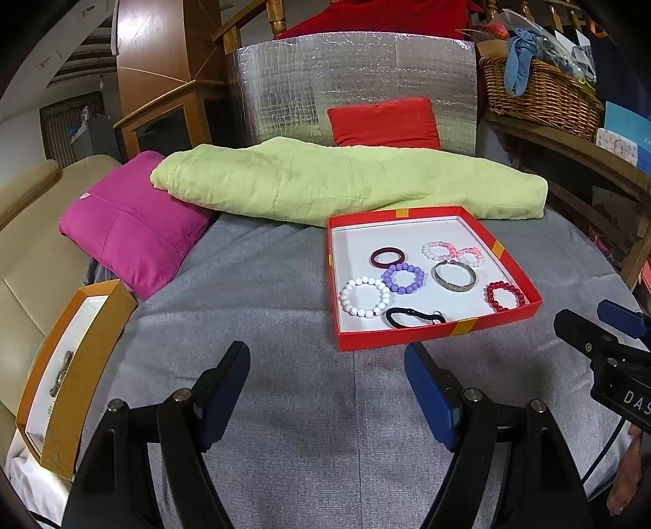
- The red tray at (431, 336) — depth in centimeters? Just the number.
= 24.6
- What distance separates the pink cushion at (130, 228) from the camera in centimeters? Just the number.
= 37.8
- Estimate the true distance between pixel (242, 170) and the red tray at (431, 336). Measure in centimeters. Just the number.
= 42.2
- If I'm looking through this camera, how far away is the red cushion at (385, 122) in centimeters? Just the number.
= 77.8
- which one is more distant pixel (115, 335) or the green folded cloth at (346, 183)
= green folded cloth at (346, 183)
